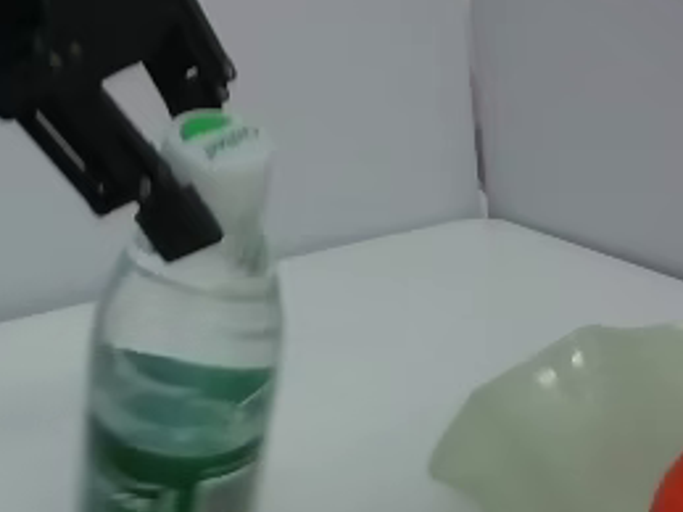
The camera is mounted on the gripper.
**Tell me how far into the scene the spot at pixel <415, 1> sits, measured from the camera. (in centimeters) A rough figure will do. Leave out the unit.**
100

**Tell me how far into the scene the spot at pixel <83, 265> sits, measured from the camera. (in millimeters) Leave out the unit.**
953

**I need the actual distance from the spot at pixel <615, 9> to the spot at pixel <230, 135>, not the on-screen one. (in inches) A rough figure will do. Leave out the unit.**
17

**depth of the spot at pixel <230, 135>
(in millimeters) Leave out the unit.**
483

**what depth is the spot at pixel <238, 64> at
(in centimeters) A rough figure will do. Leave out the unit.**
96

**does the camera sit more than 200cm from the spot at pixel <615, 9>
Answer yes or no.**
no

